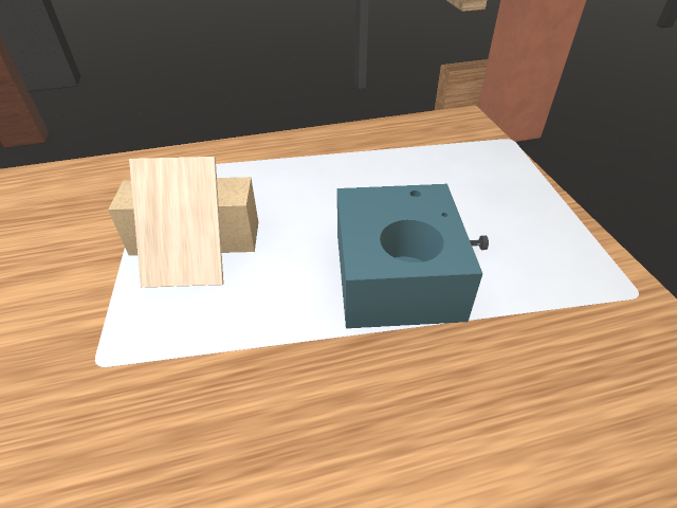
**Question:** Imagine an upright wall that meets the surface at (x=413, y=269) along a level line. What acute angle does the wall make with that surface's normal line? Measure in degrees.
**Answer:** 0

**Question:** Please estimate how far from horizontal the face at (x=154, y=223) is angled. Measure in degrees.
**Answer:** 54

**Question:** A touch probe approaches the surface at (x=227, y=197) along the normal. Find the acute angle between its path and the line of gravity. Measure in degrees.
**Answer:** 0

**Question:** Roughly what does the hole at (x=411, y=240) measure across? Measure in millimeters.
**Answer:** 52

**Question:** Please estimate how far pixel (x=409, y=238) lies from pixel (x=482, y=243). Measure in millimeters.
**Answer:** 85

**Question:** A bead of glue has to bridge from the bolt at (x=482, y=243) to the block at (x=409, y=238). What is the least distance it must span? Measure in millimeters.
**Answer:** 15

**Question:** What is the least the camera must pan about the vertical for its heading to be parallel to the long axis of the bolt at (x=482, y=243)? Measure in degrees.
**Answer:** 87

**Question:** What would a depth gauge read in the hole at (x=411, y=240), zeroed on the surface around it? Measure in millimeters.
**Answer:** 44

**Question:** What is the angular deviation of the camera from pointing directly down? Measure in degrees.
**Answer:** 46

